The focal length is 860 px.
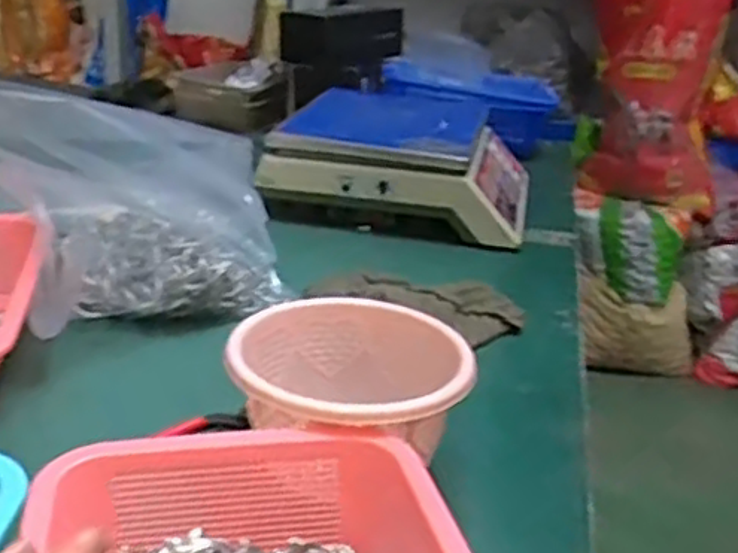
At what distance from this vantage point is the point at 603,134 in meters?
2.176

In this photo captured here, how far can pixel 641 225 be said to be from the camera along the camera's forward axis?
7.015 ft

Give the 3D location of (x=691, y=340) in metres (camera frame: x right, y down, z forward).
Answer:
(0.875, 0.174, 2.369)

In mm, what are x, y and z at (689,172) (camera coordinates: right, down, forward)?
(738, -241, 2008)

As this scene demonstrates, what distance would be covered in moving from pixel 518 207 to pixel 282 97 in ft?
1.548

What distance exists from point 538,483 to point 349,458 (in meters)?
0.137

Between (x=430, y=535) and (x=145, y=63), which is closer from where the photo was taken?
(x=430, y=535)

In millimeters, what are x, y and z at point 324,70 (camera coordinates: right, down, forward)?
(-67, -308, 1287)

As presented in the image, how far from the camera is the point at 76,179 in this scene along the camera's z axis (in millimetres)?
812

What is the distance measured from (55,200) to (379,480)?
1.675 ft

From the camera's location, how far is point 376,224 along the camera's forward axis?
102.2 centimetres

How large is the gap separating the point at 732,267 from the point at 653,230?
377 mm

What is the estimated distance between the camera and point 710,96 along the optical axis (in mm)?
2057

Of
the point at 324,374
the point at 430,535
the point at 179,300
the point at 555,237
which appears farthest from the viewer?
the point at 555,237

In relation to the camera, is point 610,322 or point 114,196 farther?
point 610,322

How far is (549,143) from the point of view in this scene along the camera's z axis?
130.6 cm

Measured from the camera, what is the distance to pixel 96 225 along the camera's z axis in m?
0.784

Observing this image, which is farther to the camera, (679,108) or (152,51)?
(152,51)

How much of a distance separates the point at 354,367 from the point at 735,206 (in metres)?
2.073

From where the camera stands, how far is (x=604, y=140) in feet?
7.171

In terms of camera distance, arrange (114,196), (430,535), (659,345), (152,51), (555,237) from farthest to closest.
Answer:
(152,51)
(659,345)
(555,237)
(114,196)
(430,535)

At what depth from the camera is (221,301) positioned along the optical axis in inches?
29.54

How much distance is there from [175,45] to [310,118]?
73.27 inches
